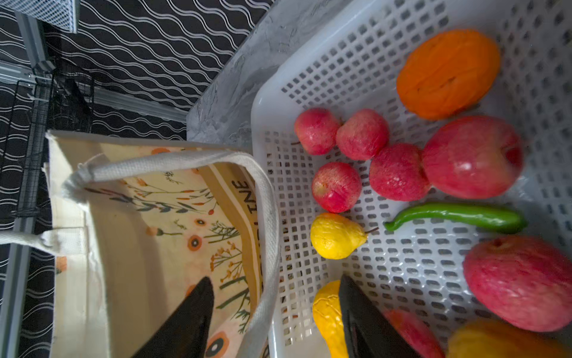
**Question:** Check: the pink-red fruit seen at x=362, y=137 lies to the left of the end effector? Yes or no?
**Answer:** No

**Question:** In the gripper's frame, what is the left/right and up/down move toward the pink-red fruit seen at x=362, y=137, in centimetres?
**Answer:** 9.5 cm right / 2.5 cm up

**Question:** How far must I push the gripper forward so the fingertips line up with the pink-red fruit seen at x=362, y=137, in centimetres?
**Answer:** 14.3 cm

